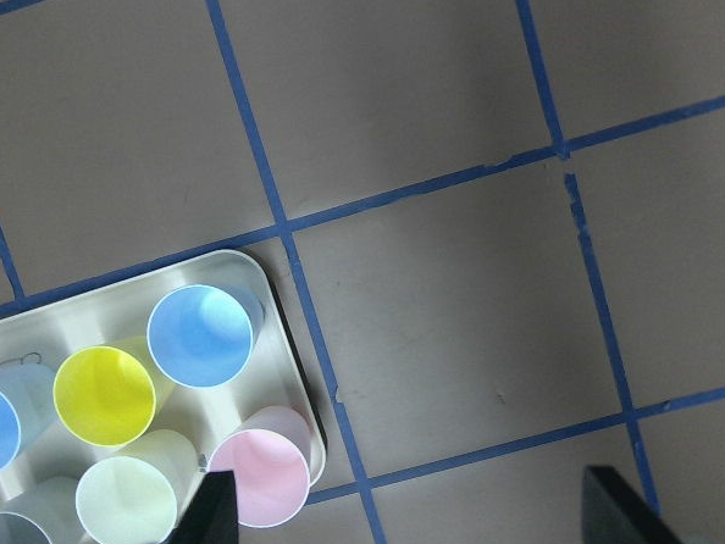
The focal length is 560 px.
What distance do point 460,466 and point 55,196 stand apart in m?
0.422

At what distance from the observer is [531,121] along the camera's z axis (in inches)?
18.14

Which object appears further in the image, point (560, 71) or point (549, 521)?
point (549, 521)

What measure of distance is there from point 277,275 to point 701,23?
1.306 ft

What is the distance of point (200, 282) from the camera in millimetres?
485

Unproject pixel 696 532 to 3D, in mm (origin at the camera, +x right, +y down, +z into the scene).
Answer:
(296, 231, 496)

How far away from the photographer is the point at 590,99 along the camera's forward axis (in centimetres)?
45.7

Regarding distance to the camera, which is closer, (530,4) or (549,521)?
(530,4)

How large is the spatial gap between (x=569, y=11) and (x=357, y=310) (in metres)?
0.297

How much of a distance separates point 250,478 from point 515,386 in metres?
0.237

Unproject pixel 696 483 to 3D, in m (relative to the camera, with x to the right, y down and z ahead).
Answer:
(0.293, 0.186, 0.491)

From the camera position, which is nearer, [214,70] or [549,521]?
[214,70]

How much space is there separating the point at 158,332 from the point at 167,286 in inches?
3.14

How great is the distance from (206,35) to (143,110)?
81 mm

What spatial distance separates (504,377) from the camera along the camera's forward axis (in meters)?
0.486

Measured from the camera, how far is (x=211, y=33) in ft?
1.517

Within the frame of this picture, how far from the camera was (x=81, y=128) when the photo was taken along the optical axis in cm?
47.5

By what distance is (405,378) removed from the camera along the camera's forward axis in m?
0.490

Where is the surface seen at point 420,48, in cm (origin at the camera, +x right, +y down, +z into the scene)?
(4.7, -18.1, 45.8)

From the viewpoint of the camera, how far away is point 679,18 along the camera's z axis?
0.447 m

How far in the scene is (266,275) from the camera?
1.586 ft
